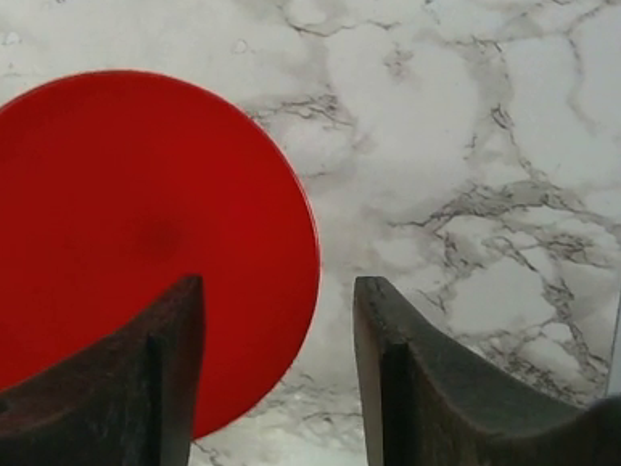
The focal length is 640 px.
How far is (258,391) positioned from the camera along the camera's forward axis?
0.139 meters

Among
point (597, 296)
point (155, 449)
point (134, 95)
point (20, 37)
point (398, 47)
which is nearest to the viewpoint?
point (155, 449)

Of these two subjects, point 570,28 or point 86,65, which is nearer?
point 86,65

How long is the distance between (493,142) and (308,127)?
3.80 inches

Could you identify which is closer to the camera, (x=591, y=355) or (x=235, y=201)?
(x=235, y=201)

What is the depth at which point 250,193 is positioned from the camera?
0.462ft

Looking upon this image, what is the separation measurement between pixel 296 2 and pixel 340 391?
0.630ft

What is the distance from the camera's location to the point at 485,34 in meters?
0.319

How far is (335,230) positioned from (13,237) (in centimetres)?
19.2

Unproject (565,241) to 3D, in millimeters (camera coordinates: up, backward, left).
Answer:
(-5, -335, -135)

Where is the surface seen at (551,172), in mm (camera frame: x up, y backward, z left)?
(32, -330, -126)

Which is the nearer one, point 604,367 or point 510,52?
point 510,52

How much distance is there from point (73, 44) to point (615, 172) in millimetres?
282

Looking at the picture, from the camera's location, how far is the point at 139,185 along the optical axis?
0.140m

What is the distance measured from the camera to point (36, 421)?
0.229 feet

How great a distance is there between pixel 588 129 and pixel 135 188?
0.271 m

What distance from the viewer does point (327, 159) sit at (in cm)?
30.9

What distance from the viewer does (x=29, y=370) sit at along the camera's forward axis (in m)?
0.138

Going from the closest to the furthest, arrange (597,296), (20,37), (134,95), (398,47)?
1. (134,95)
2. (20,37)
3. (398,47)
4. (597,296)

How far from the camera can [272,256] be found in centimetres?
14.2

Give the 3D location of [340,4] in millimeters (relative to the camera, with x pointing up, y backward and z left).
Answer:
(112, -305, -15)

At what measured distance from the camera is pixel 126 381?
3.42 inches

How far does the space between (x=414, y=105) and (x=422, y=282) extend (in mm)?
89
